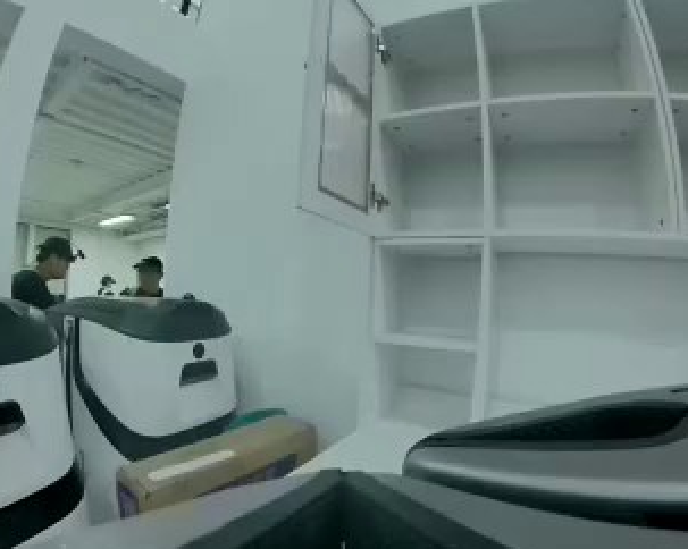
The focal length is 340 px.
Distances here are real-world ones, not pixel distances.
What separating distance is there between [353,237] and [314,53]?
2.066ft

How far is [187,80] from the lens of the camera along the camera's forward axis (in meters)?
1.839

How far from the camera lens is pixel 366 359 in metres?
0.884

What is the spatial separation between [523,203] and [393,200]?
0.373 metres

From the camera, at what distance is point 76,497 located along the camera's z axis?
1.958ft

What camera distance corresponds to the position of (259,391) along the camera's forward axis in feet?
4.369

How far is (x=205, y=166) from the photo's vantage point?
5.408 feet

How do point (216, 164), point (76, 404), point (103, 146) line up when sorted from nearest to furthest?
point (76, 404), point (216, 164), point (103, 146)

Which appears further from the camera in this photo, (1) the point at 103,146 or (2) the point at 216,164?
(1) the point at 103,146

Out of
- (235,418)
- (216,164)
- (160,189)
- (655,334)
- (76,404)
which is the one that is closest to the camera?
(655,334)

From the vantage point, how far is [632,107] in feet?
2.058

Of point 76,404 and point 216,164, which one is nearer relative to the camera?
point 76,404

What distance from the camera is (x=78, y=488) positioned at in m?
0.619

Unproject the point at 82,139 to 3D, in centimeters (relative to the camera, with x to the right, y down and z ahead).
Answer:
(-243.2, -131.5, 268.1)

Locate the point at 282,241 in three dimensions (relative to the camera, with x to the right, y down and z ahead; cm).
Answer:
(-24.0, -13.1, 133.3)

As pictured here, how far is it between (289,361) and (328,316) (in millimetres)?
249

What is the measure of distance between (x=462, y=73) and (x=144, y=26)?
174.8 centimetres

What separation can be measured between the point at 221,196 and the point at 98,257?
5.852 meters

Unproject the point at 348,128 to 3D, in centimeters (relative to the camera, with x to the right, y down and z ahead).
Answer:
(1.1, -33.3, 75.3)

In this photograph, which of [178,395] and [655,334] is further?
[178,395]

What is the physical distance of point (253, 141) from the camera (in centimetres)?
147.7

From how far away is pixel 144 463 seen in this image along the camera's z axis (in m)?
0.679

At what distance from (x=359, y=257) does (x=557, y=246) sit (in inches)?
23.96
